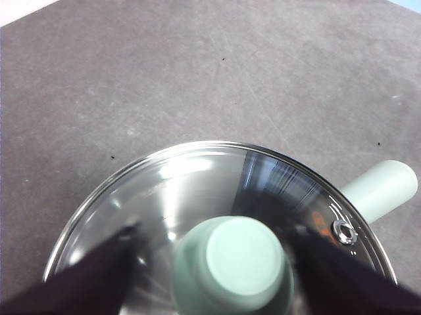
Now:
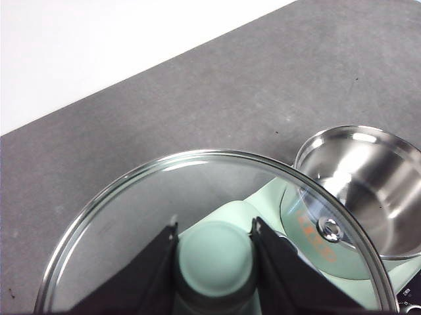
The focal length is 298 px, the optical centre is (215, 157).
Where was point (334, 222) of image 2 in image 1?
moved
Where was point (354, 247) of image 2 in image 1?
moved
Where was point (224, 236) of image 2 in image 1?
moved
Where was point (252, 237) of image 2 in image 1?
on the gripper
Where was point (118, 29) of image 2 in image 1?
out of view
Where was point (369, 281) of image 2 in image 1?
moved
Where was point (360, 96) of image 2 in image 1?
[229, 81]
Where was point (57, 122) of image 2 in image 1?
out of view
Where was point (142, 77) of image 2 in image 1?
out of view
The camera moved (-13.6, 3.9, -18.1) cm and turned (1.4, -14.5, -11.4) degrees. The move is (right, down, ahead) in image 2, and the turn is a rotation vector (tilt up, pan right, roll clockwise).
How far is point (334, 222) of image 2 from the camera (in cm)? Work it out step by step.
Match in image 1: it moved, so can't triangulate
Depth by eye ≈ 15.7 cm
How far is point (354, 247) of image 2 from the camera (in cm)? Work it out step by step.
Match in image 1: it moved, so can't triangulate
Depth by eye ≈ 14.6 cm
